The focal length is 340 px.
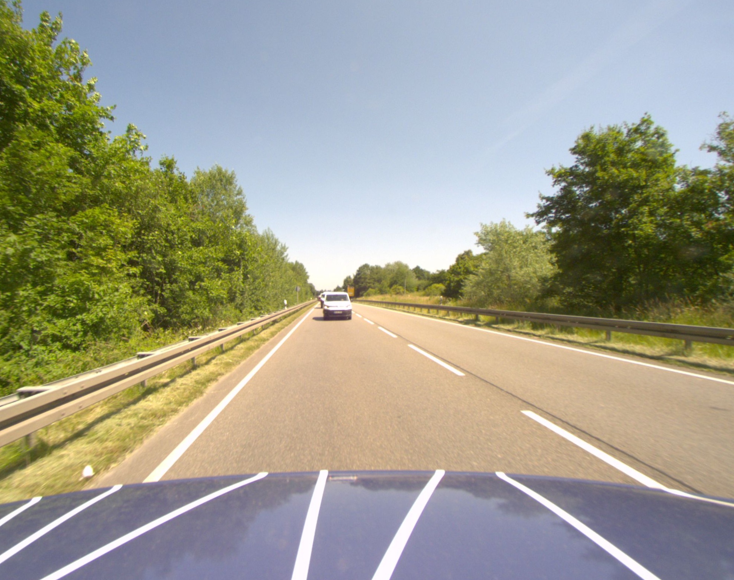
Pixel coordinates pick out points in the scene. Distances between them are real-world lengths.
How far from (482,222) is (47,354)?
23.9 m

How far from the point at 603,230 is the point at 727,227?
3815 millimetres

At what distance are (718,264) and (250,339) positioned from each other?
50.9ft

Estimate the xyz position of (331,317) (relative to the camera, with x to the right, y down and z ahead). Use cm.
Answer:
(-238, 170, 2074)

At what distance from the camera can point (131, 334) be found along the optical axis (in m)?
9.14

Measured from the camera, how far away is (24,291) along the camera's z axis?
5.99 m

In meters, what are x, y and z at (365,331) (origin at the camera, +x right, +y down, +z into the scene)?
(-0.24, 1.83, 14.98)

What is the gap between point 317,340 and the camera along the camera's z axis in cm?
1238

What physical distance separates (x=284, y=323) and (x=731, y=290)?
677 inches

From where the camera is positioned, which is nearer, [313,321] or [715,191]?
[715,191]

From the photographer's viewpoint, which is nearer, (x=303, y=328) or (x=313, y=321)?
(x=303, y=328)

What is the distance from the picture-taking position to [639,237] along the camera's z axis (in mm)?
16265

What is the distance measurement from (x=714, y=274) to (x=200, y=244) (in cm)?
2141

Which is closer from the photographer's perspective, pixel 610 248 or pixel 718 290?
pixel 718 290

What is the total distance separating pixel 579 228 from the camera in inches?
608

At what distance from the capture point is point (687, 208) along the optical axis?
1407cm

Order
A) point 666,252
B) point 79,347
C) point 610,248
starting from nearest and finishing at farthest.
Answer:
point 79,347, point 666,252, point 610,248

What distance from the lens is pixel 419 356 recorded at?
8.93 meters

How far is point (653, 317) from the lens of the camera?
504 inches

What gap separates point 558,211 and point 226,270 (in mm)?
17884

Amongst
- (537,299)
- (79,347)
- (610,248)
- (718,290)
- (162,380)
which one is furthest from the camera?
(537,299)

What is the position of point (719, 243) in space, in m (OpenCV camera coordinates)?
(12.31, -1.59, 14.05)

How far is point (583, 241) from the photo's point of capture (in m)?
16.8
